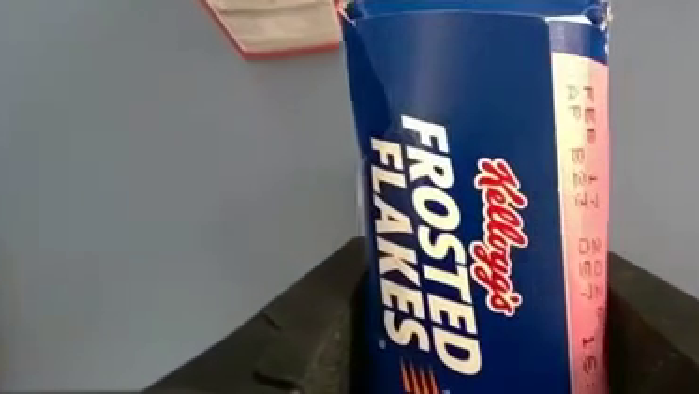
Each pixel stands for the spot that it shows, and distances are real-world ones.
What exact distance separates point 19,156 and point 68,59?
4.0cm

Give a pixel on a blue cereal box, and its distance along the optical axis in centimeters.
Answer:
(476, 244), 7.5 centimeters

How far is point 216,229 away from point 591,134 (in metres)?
0.171

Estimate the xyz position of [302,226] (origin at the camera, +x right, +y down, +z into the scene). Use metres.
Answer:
(-0.016, 0.010, 0.221)

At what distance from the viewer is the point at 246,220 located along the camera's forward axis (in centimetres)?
22.4

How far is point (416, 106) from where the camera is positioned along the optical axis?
0.246 ft

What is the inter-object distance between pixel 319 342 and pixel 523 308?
0.025 metres

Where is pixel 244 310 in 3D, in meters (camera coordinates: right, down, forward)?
(-0.036, 0.039, 0.221)

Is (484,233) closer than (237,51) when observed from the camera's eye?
Yes

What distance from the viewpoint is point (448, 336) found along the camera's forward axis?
7.7cm

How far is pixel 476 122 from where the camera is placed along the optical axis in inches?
2.89

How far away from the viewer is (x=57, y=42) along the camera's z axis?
24.2 centimetres

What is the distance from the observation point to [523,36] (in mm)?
71

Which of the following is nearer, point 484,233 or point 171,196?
point 484,233

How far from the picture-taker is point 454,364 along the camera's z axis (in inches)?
3.03

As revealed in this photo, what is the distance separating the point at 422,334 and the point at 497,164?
0.078ft

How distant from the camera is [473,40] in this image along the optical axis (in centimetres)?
7.2
